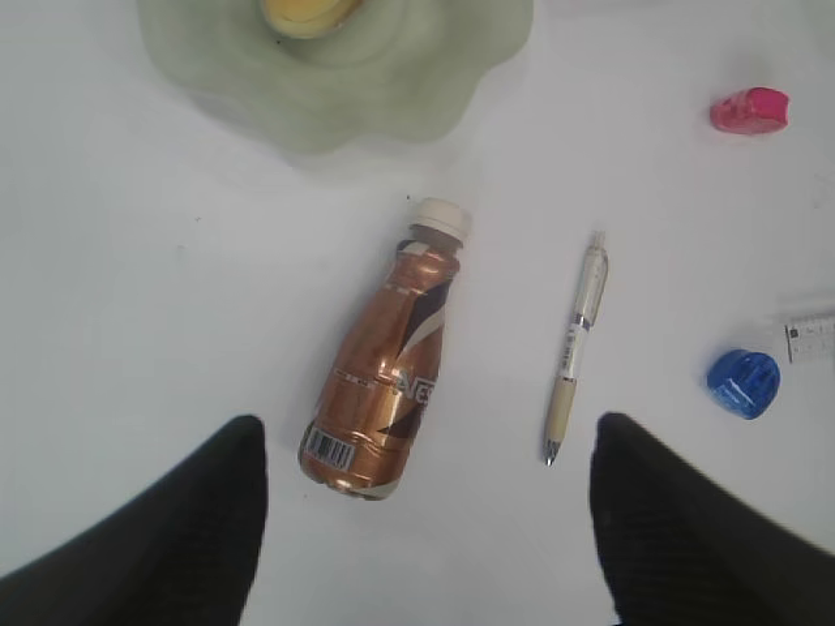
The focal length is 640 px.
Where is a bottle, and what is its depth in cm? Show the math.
Position in the image: (360, 433)
Edges: (338, 491), (453, 204)
Apparent size = sqrt((453 - 338)^2 + (491 - 204)^2) = 309 px
True size ≈ 16.4 cm
Depth = focal length * true size / apparent size = 640 * 16.4 / 309 = 34.0 cm
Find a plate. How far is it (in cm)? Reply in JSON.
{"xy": [398, 72], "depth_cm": 38.7}
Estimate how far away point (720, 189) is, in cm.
42.1
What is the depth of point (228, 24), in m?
0.371
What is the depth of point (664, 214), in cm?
41.5
